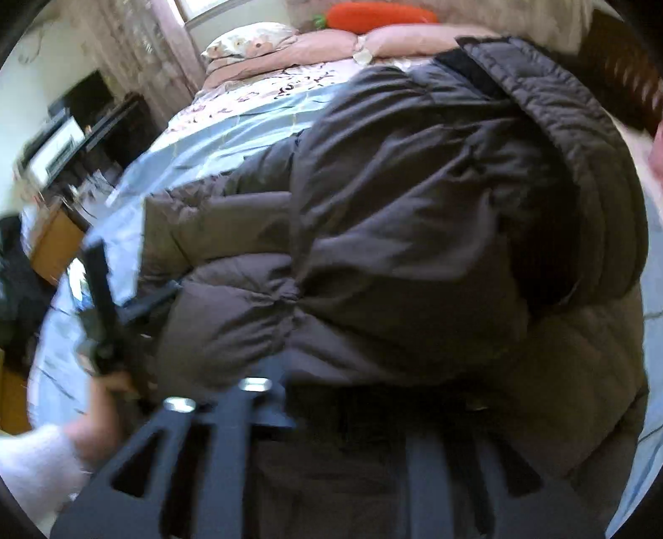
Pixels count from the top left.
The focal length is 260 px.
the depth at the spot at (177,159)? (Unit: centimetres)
About 45.7 cm.
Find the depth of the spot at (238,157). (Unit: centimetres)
I'd say 39.3 cm.
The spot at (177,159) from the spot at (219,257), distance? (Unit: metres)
That's roughly 0.403 m.
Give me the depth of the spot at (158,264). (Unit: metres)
The spot at (158,264) sits about 0.254 m away.
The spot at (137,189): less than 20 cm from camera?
nope
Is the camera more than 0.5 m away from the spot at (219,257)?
nope
